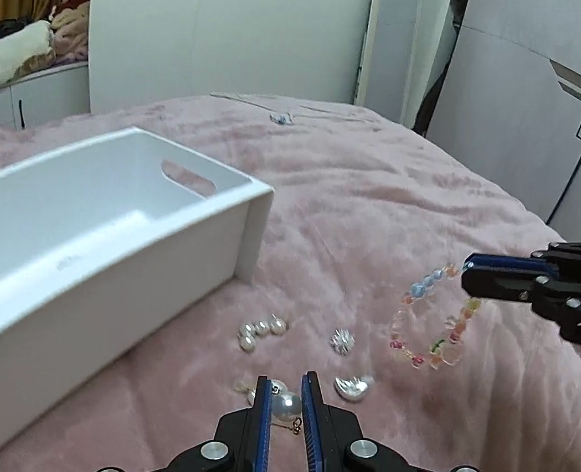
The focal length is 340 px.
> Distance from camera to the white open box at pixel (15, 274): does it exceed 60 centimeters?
Nope
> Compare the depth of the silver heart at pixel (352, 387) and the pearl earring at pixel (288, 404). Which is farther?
The silver heart
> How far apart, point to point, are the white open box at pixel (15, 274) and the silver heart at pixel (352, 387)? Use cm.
32 centimeters
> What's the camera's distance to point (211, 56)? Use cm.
116 centimeters
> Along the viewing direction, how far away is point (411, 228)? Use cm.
42 centimeters
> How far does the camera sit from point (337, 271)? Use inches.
13 inches
